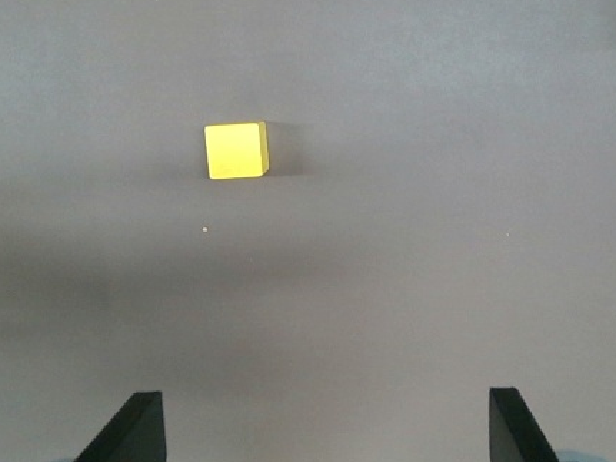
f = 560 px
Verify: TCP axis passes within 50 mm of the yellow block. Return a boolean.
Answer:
False
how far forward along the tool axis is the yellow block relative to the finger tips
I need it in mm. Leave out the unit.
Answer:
348
